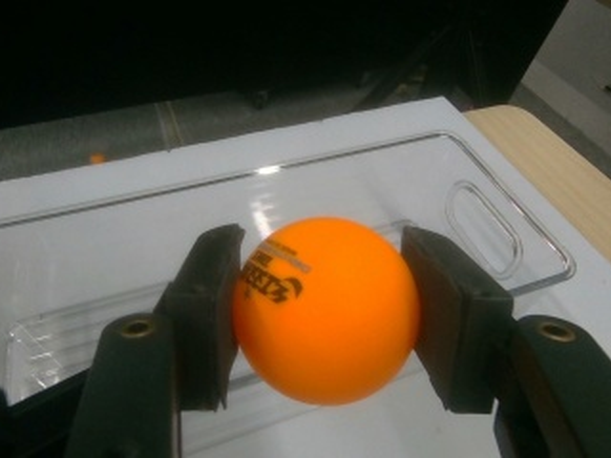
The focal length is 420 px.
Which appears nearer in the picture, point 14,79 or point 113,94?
point 14,79

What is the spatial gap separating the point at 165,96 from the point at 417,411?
1.20m

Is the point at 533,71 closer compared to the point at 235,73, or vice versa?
the point at 235,73

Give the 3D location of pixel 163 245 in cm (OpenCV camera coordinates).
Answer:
(-8.7, 1.0, 24.8)

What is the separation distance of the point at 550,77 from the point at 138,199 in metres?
2.06

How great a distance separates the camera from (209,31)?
107.1 cm

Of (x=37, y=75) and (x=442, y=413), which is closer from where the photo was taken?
(x=442, y=413)

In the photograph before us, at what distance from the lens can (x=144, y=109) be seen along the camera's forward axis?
1.32m

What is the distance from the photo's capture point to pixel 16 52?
3.039 feet

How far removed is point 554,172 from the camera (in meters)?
0.36

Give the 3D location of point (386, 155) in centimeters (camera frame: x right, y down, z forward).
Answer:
(4.3, -3.9, 22.3)

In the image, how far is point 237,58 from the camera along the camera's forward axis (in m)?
1.18

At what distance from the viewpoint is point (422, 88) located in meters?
1.45

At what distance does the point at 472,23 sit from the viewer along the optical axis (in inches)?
47.87

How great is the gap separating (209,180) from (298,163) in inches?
1.75

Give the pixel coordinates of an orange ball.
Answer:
(327, 298)

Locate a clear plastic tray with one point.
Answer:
(0, 258)

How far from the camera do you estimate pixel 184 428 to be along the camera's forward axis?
190 mm

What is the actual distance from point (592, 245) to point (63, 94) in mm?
1191
